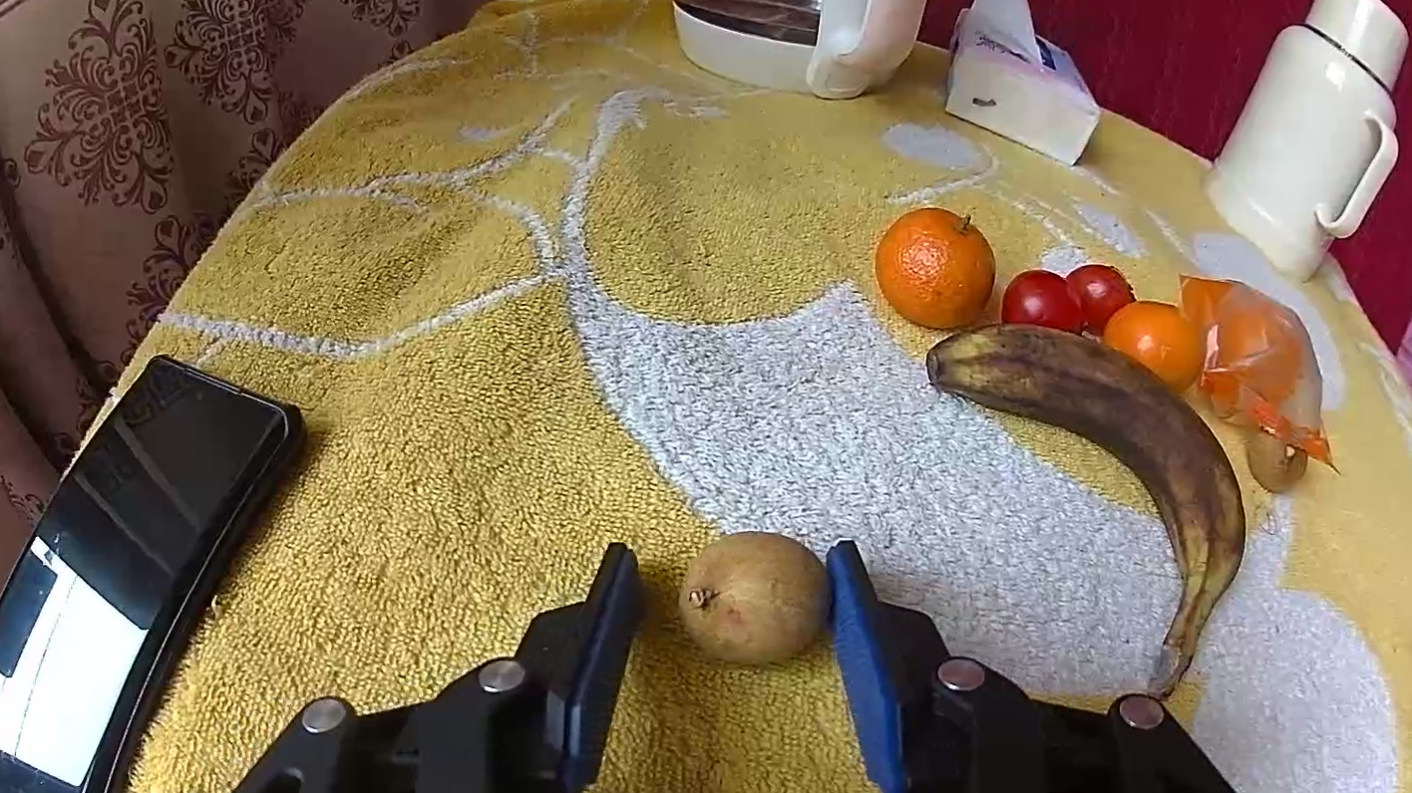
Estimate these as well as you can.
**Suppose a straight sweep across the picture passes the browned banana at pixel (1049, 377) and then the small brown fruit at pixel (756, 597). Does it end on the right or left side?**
left

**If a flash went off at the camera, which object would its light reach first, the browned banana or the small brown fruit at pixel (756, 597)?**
the small brown fruit

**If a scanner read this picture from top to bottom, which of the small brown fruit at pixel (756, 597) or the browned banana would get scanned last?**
the small brown fruit

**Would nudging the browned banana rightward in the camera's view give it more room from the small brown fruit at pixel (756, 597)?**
yes

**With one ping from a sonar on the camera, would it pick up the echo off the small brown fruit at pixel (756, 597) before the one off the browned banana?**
yes

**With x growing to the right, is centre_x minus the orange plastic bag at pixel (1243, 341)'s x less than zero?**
yes

